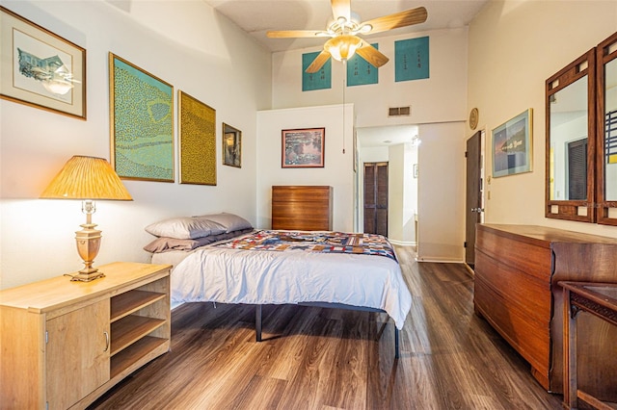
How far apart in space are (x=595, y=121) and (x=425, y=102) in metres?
2.98

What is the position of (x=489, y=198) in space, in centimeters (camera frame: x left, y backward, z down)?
(-241, -348, -8)

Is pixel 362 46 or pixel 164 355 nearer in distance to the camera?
pixel 164 355

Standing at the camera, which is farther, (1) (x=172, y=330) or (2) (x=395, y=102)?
(2) (x=395, y=102)

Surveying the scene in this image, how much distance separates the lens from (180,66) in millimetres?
2752

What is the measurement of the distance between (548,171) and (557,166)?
0.38 ft

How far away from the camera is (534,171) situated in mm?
2461

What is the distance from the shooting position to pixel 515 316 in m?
1.77

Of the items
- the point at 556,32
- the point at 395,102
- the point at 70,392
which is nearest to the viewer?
the point at 70,392

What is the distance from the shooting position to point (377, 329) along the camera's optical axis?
2.22 m

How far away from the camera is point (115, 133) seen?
2049 millimetres

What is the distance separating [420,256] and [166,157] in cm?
422

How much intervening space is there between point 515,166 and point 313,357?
2812mm

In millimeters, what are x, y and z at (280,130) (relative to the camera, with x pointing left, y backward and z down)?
(479, -4387, -1257)

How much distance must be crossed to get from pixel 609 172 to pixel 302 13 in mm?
3794

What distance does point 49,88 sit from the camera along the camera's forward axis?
162 centimetres

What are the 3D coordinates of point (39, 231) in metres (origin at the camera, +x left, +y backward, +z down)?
(1.64, -1.59, 0.16)

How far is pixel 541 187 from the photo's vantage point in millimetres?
2350

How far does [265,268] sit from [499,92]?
3.46 m

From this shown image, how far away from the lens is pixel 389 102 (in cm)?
454

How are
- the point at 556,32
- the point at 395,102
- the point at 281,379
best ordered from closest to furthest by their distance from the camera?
the point at 281,379 < the point at 556,32 < the point at 395,102

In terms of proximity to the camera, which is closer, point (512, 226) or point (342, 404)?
point (342, 404)

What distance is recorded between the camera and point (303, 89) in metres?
4.88
